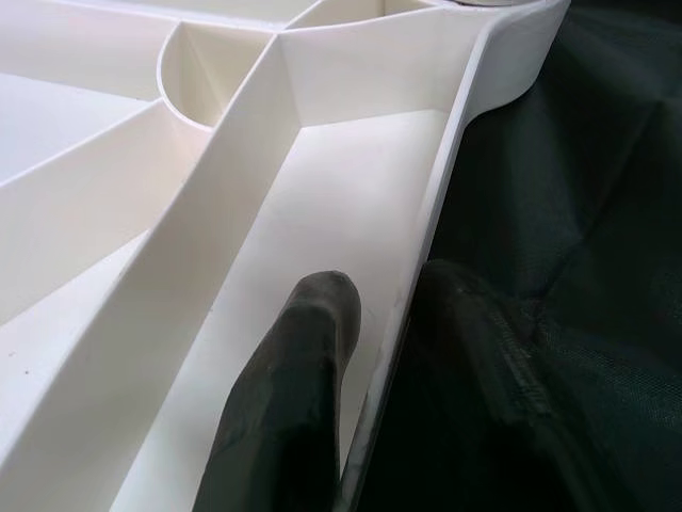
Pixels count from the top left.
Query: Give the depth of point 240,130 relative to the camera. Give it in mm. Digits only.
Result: 139
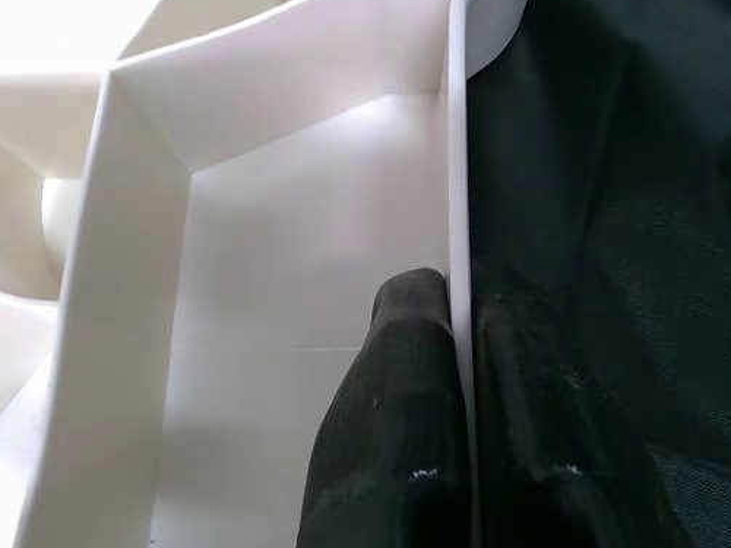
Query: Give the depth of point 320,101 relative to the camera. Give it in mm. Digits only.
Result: 160
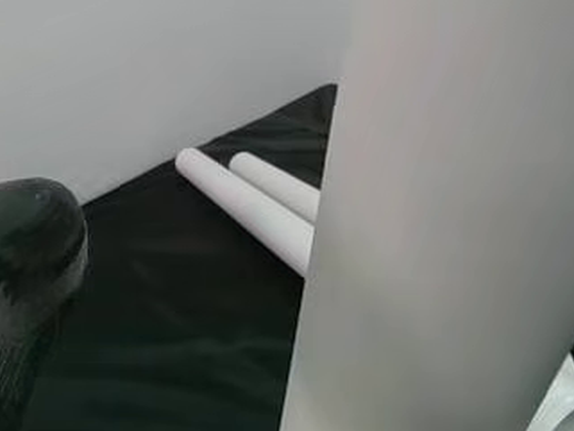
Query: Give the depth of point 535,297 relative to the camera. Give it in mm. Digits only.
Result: 73
